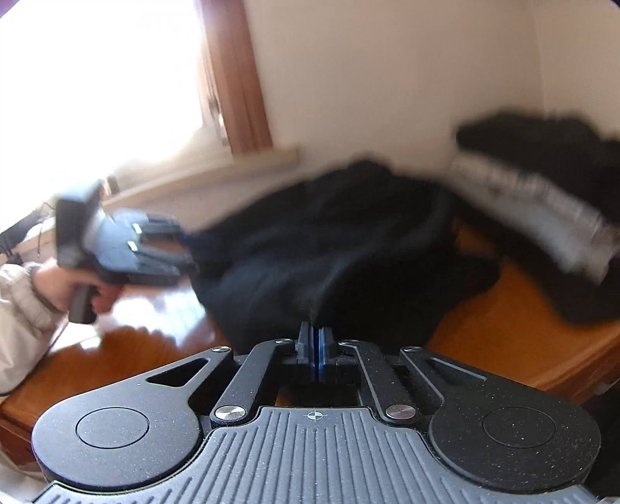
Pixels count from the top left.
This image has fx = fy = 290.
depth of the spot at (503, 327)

21.9 centimeters

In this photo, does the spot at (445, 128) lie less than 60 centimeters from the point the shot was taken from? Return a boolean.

True

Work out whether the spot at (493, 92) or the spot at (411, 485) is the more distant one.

The spot at (493, 92)

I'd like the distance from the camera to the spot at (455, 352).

21.1 centimeters

